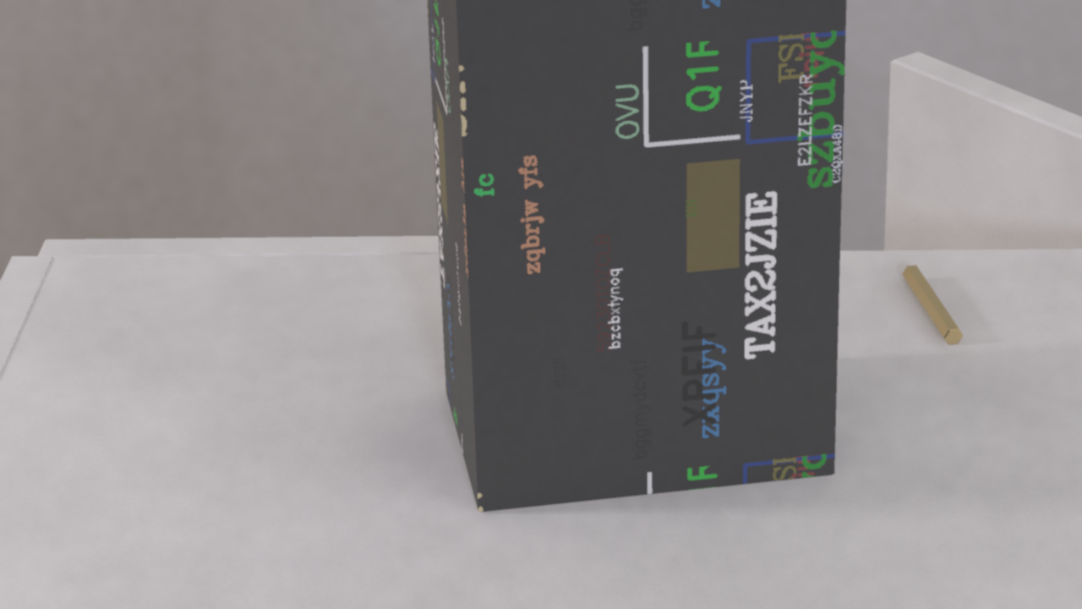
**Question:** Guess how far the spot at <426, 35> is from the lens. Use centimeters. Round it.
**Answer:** 361

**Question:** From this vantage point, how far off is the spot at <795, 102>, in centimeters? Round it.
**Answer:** 69

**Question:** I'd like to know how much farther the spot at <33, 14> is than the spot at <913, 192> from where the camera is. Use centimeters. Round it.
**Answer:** 274

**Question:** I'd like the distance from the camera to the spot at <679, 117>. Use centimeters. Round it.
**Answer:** 68

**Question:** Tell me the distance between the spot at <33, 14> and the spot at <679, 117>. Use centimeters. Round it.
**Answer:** 319

